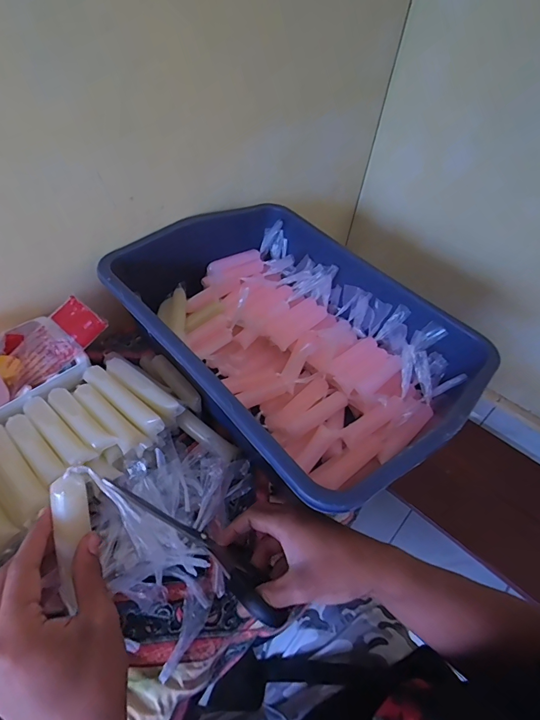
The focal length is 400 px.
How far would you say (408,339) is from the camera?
0.614m

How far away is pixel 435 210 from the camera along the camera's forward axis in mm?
1030

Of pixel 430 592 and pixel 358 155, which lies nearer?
pixel 430 592

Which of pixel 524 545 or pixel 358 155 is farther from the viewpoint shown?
pixel 358 155

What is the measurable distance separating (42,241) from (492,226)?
0.891m

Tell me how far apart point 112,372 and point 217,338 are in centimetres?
16.8

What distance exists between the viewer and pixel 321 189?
1.120m

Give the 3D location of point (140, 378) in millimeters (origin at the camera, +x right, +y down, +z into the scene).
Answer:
(-166, 24, 509)

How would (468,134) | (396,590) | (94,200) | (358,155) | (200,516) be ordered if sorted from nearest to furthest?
1. (396,590)
2. (200,516)
3. (94,200)
4. (468,134)
5. (358,155)

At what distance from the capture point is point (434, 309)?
57.6cm

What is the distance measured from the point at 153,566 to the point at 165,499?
0.232 feet

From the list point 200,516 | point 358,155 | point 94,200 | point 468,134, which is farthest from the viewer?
point 358,155

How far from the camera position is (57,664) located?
238 mm

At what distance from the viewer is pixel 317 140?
1016 mm

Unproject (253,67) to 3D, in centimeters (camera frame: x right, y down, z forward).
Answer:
(-3.9, -70.1, 95.6)

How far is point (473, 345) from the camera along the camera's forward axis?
1.801 feet

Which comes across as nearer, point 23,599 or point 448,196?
point 23,599

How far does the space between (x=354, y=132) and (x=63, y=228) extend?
74.4 centimetres

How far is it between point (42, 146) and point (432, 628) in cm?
63.5

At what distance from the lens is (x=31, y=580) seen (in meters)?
0.261

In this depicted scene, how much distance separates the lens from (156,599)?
412 millimetres

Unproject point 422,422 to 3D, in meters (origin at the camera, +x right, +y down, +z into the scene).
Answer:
(0.208, 0.086, 0.546)

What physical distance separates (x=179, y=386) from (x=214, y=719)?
41.2 cm
